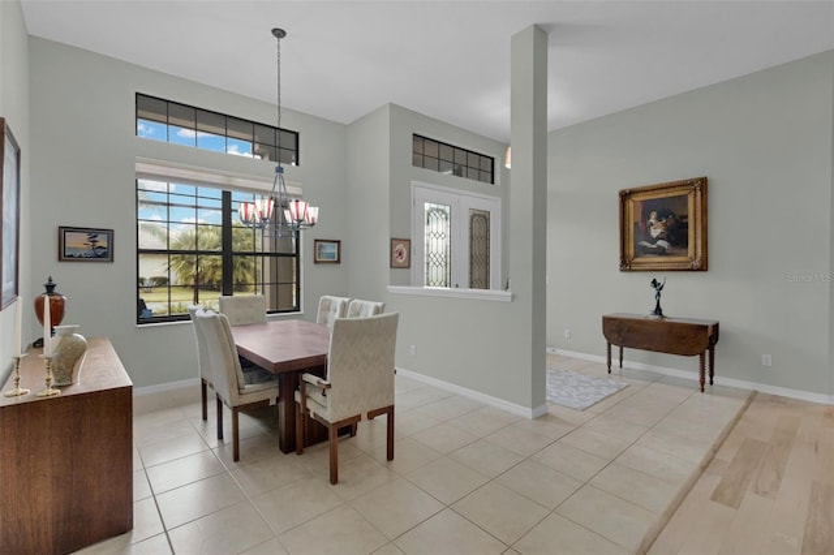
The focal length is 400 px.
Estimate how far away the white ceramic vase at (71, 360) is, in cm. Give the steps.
Edge pixels: (72, 325), (65, 387)
Physical size ~ 30.4 cm
Apparent size = sqrt((72 - 65)**2 + (387 - 325)**2) = 62 px
Depth = focal length * physical size / apparent size = 400 * 30.4 / 62 = 196.1 cm
